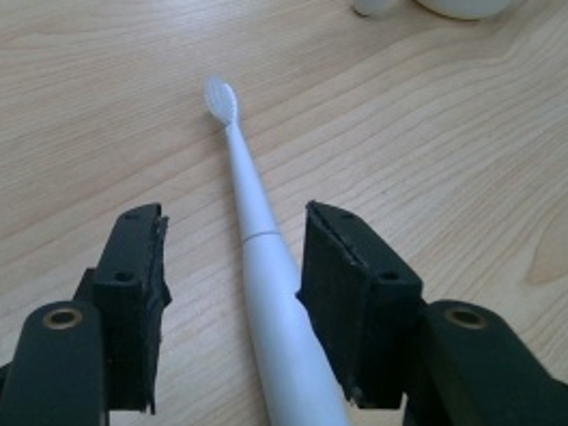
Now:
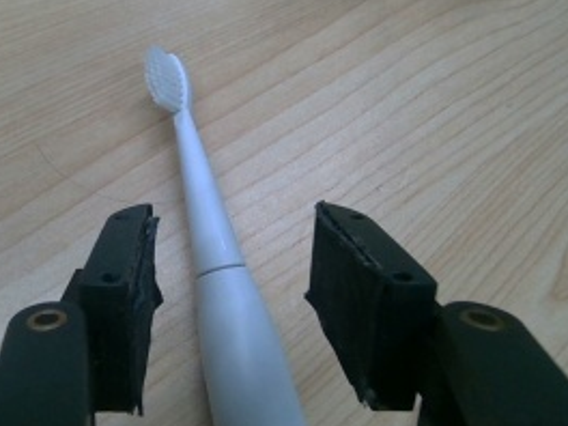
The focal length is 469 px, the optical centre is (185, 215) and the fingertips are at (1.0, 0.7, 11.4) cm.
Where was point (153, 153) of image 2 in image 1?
[207, 157]
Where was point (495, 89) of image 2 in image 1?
[478, 124]
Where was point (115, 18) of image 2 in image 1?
[178, 58]
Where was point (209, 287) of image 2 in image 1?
[253, 251]
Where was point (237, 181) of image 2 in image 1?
[272, 181]
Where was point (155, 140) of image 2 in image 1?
[208, 148]
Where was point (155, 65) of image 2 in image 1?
[214, 89]
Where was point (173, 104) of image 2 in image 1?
[226, 117]
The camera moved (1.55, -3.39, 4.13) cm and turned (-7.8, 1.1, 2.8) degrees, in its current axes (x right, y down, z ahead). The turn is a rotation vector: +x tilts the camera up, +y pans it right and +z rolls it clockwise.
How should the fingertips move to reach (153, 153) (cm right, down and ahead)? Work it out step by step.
Same point in image 1: (207, 157)
Lens distortion: small
Without the rotation = (207, 157) rotated by (7.8, -1.1, -2.8) degrees = (194, 90)
Disparity in y = 90 − 153 = -63 px
Pixels from centre = 90 − 215 = -125 px
Depth = (focal length × move down − pixels from centre × move ahead) ÷ disparity = (469 × (-3.39) − (-125) × 4.13) ÷ (-63) = (-1589.91 − (-516.25)) ÷ (-63) = -1073.66 ÷ (-63) = 17.0 cm
Right of the camera = (x − centre x) × depth ÷ focal length = (153 − 185) × 17.0 ÷ 469 = -1.2 cm
Down from the camera = (y − centre y) × depth ÷ focal length = (153 − 215) × 17.0 ÷ 469 = -2.2 cm
Offset = (right, down, depth) − fingertips = (-1.2, -2.2, 17.0) − (1.0, 0.7, 11.4) = (-2.2, -2.9, 5.6) cm
Would closing now pinch that exact spot? no
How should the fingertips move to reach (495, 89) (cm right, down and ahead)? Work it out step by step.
Same point in image 1: (478, 124)
Lens distortion: small
Without the rotation = (478, 124) rotated by (7.8, -1.1, -2.8) degrees = (470, 42)
Disparity in y = 42 − 89 = -47 px
Pixels from centre = 42 − 215 = -173 px
Depth = (focal length × move down − pixels from centre × move ahead) ÷ disparity = (469 × (-3.39) − (-173) × 4.13) ÷ (-47) = (-1589.91 − (-714.49)) ÷ (-47) = -875.42 ÷ (-47) = 18.6 cm
Right of the camera ≈ 12.5 cm
Down from the camera ≈ -5.1 cm
Offset = (right, down, depth) − fingertips = (12.5, -5.1, 18.6) − (1.0, 0.7, 11.4) = (11.5, -5.8, 7.2) cm
Would closing now pinch that exact spot? no
